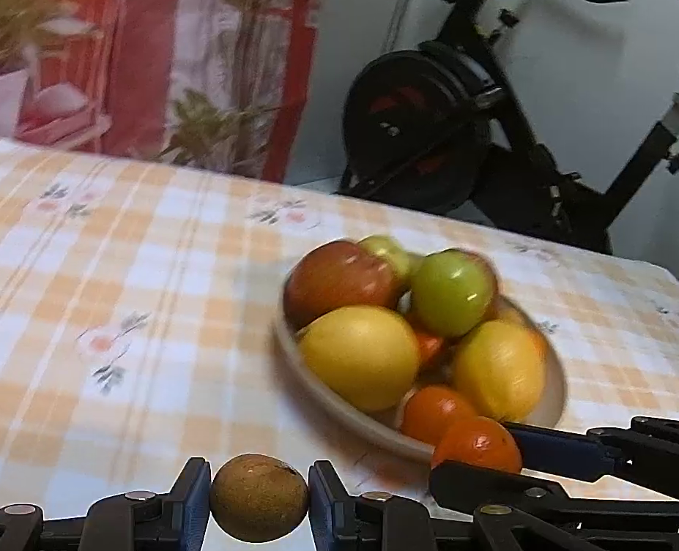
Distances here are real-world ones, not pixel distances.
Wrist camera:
Pixel (656,361) and pixel (91,179) are 21.6 in apart.
From the viewpoint of this photo, pixel (313,446) is 10.8 in away.
The estimated depth of pixel (623,386) from the camera is 15.7 in.
Looking through the camera, pixel (223,402) is about 11.1 in away.
